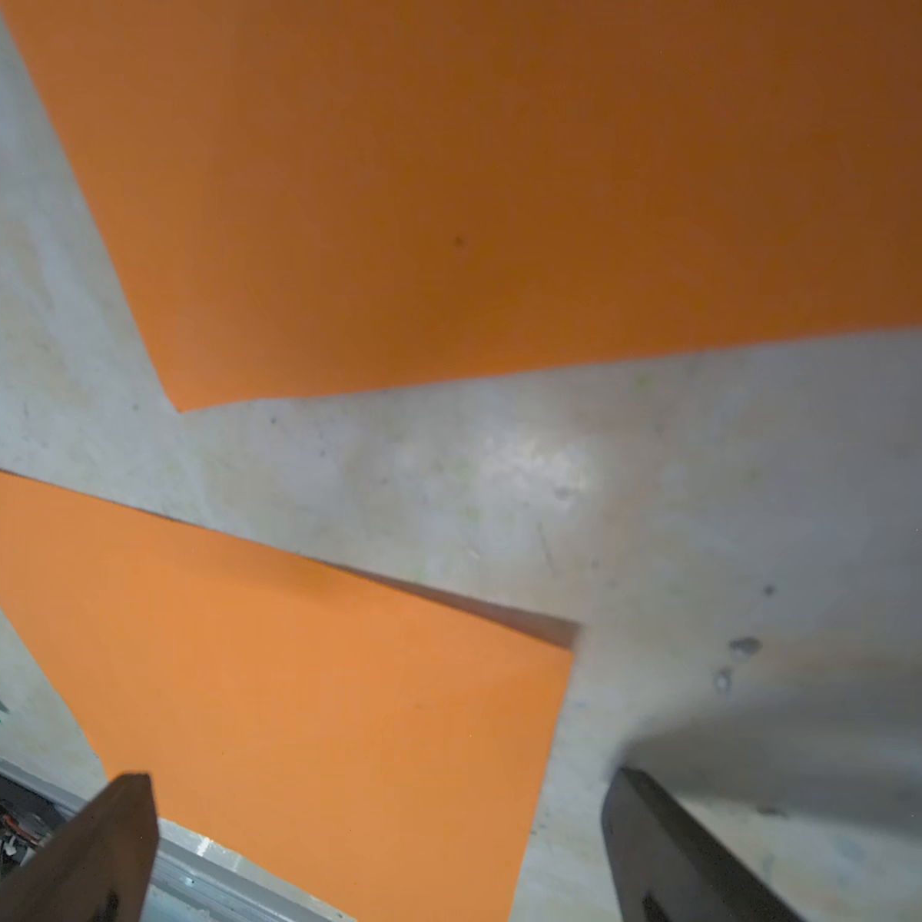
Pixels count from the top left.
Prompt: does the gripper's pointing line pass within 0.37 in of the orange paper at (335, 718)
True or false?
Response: False.

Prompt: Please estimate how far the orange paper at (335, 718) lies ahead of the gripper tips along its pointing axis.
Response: ~27 mm.

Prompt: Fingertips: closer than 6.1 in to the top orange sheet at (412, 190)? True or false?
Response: True.

